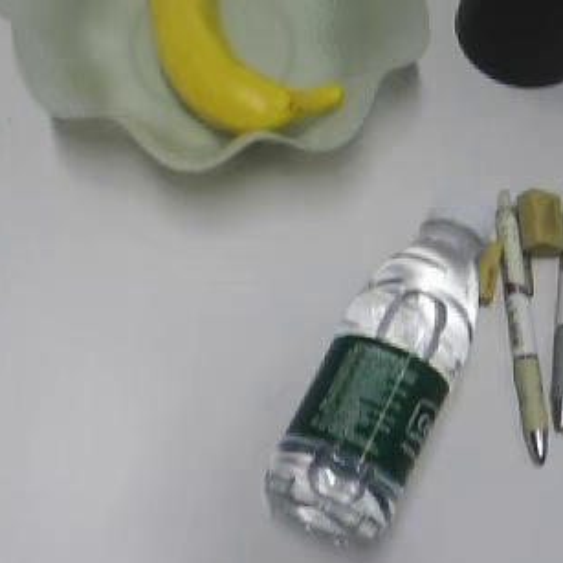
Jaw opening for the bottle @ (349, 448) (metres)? about 0.05 metres
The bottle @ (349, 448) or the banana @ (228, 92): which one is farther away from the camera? the banana
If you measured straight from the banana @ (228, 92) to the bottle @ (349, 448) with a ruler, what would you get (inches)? about 7 inches
